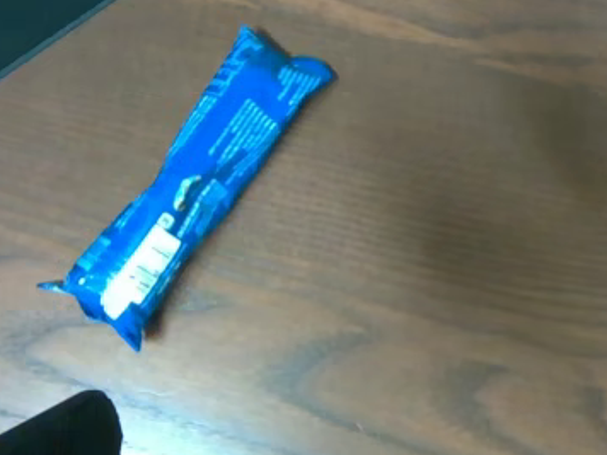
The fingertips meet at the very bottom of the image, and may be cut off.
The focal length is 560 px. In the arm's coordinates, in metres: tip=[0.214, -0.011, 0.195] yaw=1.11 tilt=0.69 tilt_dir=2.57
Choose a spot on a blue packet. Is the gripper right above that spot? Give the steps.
Blue packet: at (265, 82)
Spot straight below the gripper: (338, 397)
Error right in the picture ~ -0.044 m
Error up in the picture ~ 0.160 m
Picture right, in the arm's axes = (cos(yaw), sin(yaw)) = (cos(1.11), sin(1.11)) = (0.445, 0.896)
Picture up, in the arm's axes = (-sin(yaw), cos(yaw)) = (-0.896, 0.445)
Move = error right * picture right + error up * picture up = -0.044 * (0.445, 0.896) + 0.160 * (-0.896, 0.445) = (-0.163, 0.032) m
Target = tip + move = (0.214, -0.011) + (-0.163, 0.032) = (0.051, 0.021) m
Length of the move = sqrt((-0.163)**2 + 0.032**2) = 0.166 m
Lined up (within 0.02 m)? 0.166 >= 0.02, so no
